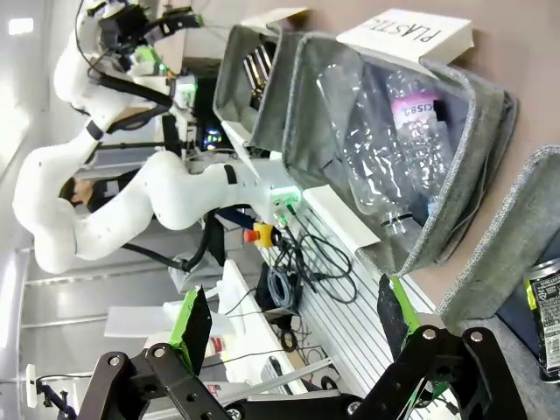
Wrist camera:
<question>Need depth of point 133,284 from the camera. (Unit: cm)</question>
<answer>Around 278.2 cm</answer>
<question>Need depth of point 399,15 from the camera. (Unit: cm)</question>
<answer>Around 30.6 cm</answer>
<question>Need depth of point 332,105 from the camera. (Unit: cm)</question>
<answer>Around 46.9 cm</answer>
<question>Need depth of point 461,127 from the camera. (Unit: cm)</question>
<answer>Around 31.1 cm</answer>
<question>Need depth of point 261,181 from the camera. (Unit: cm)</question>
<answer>Around 81.8 cm</answer>
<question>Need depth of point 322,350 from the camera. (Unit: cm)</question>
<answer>Around 86.0 cm</answer>
